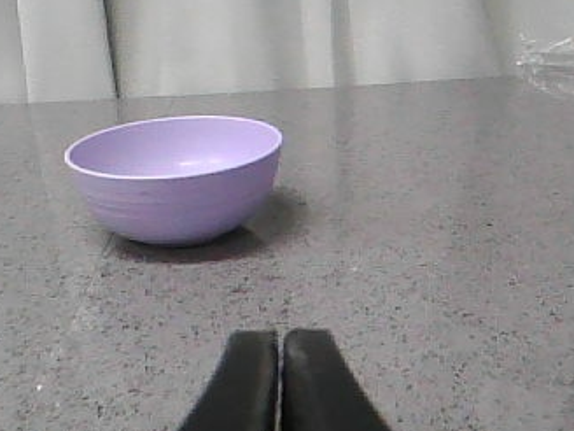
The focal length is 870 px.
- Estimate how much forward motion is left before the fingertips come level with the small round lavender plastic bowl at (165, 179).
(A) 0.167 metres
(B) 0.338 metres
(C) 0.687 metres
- B
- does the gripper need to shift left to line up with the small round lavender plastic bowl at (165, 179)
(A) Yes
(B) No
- A
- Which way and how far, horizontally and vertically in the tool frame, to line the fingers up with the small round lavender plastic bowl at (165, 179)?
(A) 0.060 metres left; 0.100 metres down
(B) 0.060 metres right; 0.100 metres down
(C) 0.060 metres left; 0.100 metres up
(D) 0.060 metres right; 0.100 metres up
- A
